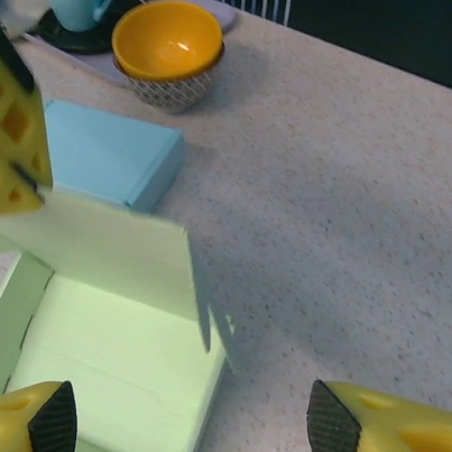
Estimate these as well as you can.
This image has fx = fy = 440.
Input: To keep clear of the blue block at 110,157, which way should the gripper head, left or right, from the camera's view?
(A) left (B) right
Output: (B) right
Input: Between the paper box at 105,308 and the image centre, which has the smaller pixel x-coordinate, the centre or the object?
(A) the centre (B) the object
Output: (B) the object
